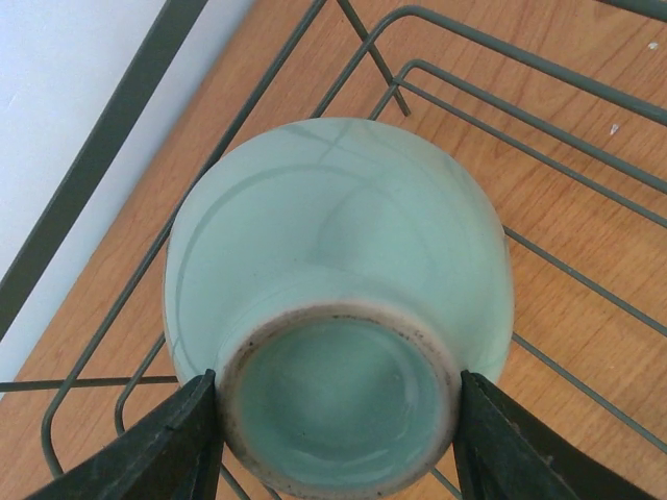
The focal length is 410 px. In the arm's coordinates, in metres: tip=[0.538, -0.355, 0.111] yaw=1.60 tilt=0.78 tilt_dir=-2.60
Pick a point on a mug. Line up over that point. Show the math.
Mug: pixel (339, 276)
Where the gripper would land: (335, 400)
Gap right in the picture ≈ 0.007 m
Gap up in the picture ≈ 0.027 m
Picture right, in the arm's axes = (cos(yaw), sin(yaw)) = (cos(1.60), sin(1.60)) = (-0.029, 1.000)
Picture up, in the arm's axes = (-sin(yaw), cos(yaw)) = (-1.000, -0.029)
Move = gap right × picture right + gap up × picture up = 0.007 × (-0.029, 1.000) + 0.027 × (-1.000, -0.029) = (-0.027, 0.006) m
Goal = tip + move = (0.538, -0.355) + (-0.027, 0.006) = (0.511, -0.349) m
Length of the move = √((-0.027)² + 0.006²) = 0.028 m
Lined up before the move (within 0.02 m)? 0.028 ≥ 0.02, so no
